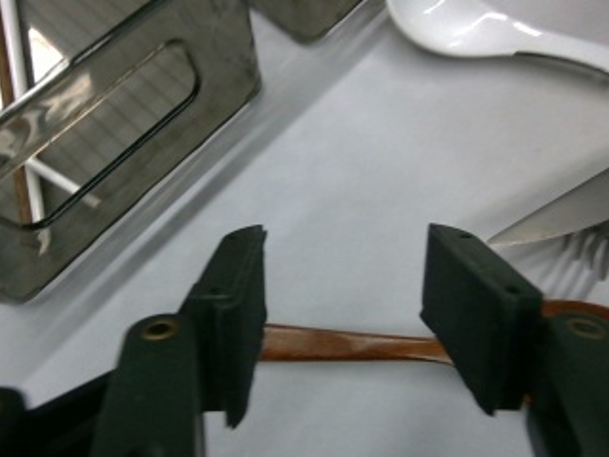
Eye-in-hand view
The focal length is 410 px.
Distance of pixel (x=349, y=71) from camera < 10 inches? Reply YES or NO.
YES
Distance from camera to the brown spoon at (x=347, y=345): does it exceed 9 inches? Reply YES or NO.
NO
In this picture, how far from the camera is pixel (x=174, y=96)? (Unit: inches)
7.9 inches
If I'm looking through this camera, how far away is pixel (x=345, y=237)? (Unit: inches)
7.0 inches
